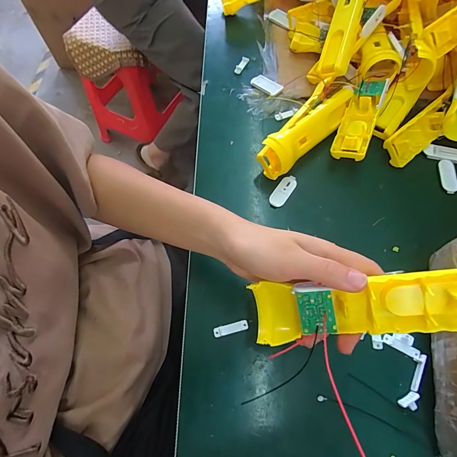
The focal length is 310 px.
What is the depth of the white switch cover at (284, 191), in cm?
40.4
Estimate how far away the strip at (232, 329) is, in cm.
33.5
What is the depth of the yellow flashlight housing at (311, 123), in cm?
41.2
